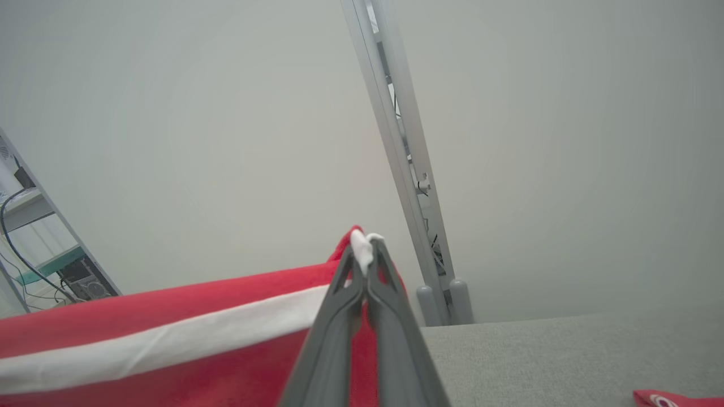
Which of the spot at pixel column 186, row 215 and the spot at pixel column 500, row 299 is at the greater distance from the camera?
spot at pixel column 186, row 215
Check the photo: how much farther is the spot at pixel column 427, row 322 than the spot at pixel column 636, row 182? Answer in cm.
21.0
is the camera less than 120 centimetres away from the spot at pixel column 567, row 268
yes
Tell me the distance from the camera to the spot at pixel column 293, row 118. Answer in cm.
55.5
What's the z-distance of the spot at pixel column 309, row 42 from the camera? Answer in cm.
49.4
